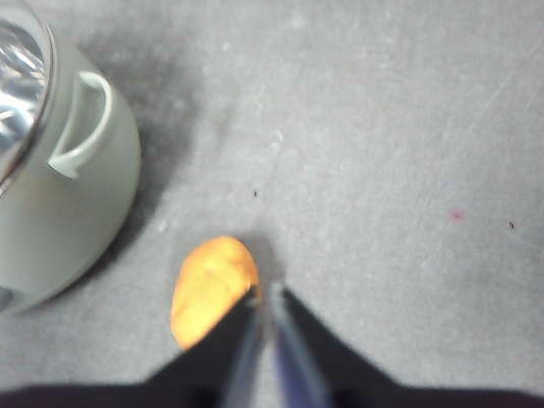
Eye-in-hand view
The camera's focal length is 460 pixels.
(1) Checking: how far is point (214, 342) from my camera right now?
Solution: Looks like 3.7in.
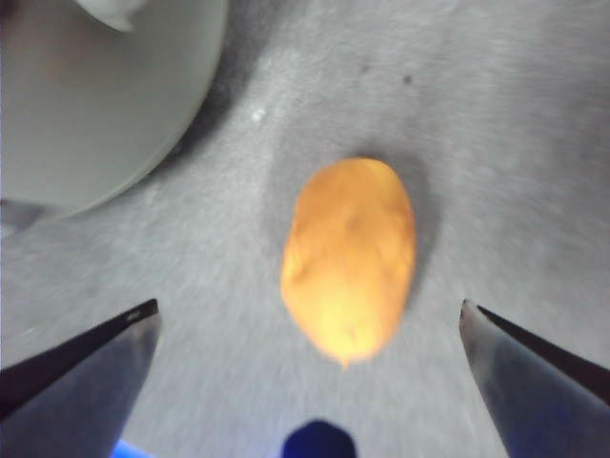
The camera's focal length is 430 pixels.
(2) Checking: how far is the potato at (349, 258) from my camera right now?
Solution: Looks like 7.2in.
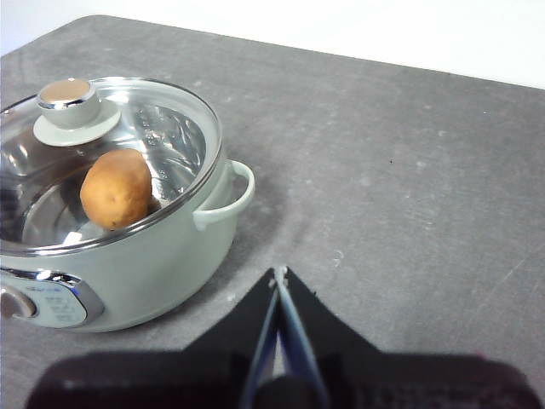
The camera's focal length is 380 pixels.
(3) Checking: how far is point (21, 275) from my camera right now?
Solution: Looks like 10.8in.
